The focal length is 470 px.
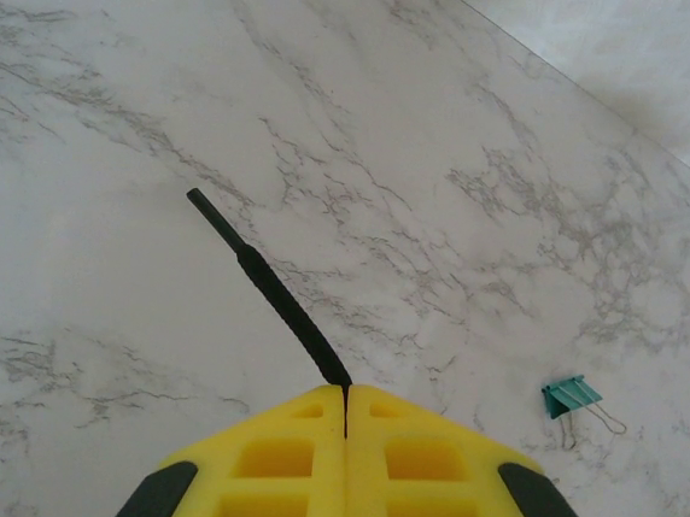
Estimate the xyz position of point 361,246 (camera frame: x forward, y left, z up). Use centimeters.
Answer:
(30.7, -1.1, 0.8)

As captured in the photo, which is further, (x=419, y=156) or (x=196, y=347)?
(x=419, y=156)

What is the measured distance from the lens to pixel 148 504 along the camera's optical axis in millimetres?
56

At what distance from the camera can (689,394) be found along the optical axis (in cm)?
53.6

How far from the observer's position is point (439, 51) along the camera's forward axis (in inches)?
15.07

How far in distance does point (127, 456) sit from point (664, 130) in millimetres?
646

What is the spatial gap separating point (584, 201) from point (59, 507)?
0.483 m

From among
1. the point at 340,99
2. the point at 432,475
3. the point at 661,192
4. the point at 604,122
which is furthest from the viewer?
the point at 661,192

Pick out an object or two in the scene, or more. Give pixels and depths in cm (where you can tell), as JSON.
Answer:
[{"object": "black lace", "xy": [273, 289]}, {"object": "teal binder clip", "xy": [572, 394], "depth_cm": 38.7}]

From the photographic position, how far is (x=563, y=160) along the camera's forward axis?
46.2 centimetres

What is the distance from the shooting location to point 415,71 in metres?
0.363

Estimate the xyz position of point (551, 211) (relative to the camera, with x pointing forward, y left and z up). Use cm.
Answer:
(43.7, -19.1, 4.3)

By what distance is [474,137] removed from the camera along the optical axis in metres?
0.390

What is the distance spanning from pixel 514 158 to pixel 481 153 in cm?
4.4

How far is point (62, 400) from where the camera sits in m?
0.202

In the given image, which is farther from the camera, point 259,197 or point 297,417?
point 259,197

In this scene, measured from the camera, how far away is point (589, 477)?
1.331 ft

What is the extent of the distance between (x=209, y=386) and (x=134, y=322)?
49 mm
